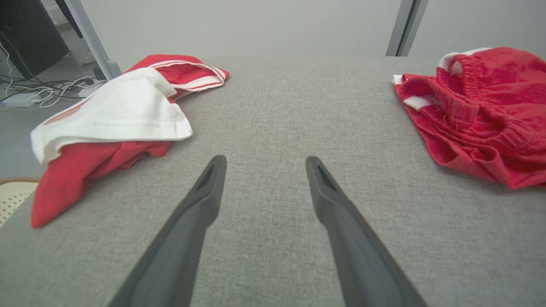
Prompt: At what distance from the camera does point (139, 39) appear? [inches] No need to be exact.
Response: 28 in

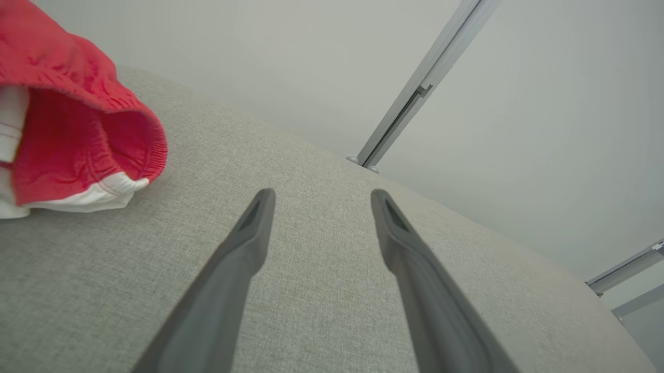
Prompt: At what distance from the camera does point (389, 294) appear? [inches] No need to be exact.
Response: 9 in

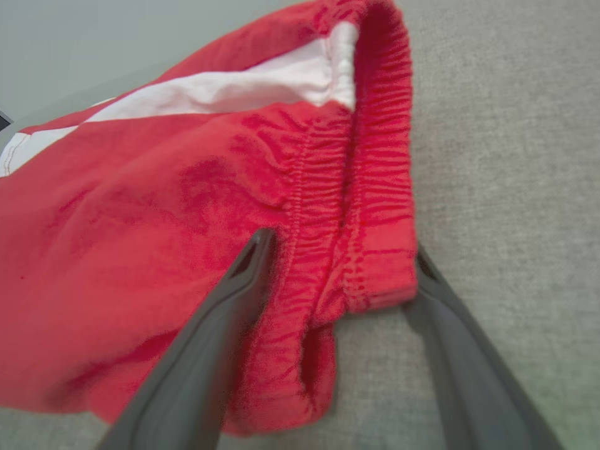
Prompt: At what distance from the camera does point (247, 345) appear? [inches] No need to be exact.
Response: 3 in

